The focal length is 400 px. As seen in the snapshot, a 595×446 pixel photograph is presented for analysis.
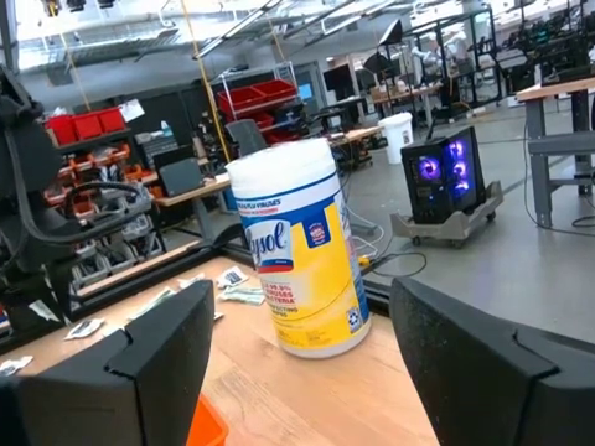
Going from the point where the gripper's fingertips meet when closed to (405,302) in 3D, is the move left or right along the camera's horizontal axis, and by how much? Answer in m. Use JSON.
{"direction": "right", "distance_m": 0.025}

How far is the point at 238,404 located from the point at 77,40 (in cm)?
519.2

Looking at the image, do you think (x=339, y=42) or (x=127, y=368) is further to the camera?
(x=339, y=42)

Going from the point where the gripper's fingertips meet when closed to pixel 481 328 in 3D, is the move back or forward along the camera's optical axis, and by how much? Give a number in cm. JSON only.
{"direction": "back", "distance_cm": 3.3}

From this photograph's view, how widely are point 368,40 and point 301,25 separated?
3.229 ft

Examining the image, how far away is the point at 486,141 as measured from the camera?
431.4 cm

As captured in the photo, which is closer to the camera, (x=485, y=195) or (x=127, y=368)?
(x=127, y=368)

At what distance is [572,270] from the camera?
1.937m

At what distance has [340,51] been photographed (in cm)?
548.7

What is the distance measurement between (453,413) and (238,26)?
548.6 cm

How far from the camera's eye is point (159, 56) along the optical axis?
485.9 centimetres

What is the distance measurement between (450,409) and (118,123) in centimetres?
253.5

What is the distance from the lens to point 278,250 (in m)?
0.382

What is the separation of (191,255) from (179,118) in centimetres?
413.5

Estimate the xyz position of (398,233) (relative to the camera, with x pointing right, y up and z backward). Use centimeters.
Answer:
(64.9, -6.8, -268.8)

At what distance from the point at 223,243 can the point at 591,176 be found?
2251mm

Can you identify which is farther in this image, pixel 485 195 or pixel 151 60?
pixel 151 60

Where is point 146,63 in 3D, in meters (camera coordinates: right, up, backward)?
(-1.867, 1.972, -4.816)

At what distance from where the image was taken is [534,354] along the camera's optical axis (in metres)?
0.067

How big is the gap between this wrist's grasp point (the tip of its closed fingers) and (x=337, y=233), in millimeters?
285

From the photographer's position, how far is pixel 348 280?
0.413 m

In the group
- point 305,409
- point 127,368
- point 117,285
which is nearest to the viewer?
point 127,368

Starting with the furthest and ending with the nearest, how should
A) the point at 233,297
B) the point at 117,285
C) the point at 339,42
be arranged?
1. the point at 339,42
2. the point at 117,285
3. the point at 233,297

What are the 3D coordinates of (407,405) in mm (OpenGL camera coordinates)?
(90, -152, -341)

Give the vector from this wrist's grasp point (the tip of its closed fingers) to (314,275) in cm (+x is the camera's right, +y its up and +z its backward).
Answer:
(1.4, -3.2, -28.1)

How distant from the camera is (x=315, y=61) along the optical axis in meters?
5.337

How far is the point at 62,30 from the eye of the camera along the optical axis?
4.109 meters
